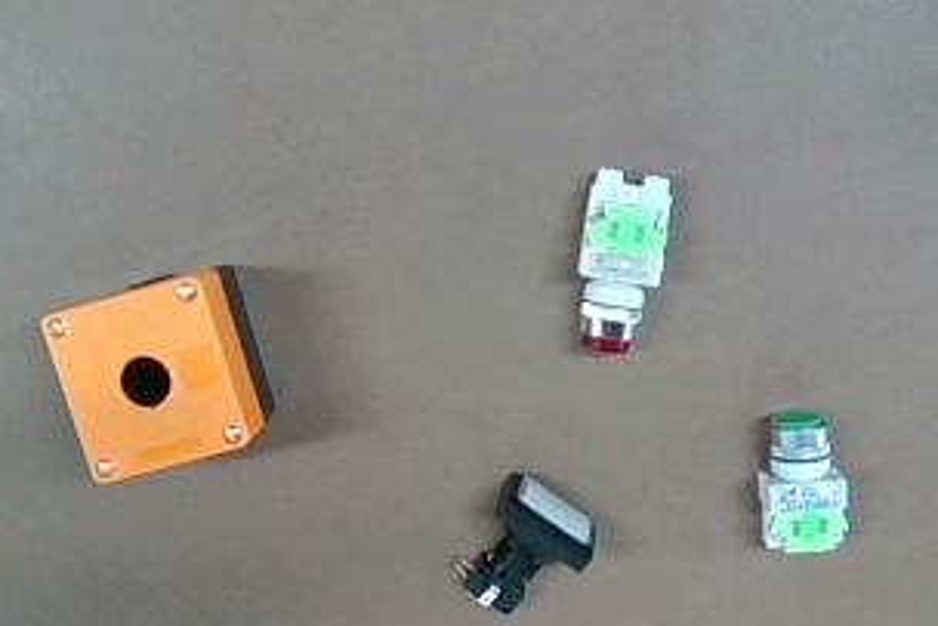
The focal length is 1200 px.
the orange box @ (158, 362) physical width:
8.4 centimeters
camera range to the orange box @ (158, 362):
50.8 centimeters
